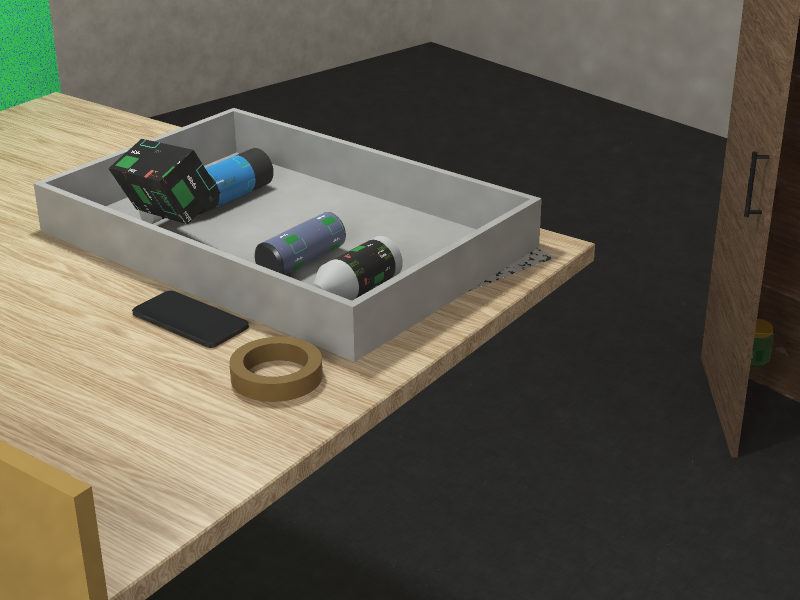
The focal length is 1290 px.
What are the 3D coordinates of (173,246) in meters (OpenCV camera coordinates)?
(-0.296, -0.070, 1.690)

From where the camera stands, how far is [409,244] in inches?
71.89

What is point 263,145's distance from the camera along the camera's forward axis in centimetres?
209.1

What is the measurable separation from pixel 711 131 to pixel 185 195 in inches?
135.28

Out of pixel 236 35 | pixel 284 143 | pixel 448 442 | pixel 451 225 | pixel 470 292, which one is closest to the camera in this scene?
pixel 470 292

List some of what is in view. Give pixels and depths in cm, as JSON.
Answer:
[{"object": "phone", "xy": [190, 318], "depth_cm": 162.9}, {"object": "can", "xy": [301, 244], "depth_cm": 173.1}]

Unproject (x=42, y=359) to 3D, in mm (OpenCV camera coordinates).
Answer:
(-431, 72, 1558)

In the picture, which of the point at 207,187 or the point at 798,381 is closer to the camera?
the point at 207,187

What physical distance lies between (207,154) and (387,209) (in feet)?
1.132

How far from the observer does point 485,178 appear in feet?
14.600

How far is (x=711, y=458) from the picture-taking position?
298.1cm

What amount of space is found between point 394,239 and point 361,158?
0.184 m

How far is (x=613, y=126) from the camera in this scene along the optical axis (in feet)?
16.033

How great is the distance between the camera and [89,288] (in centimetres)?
172.0

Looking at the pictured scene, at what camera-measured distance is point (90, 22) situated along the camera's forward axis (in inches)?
184.97

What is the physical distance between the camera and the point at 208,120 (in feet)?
6.783

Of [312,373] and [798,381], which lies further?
[798,381]

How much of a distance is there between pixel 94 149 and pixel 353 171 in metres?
0.478
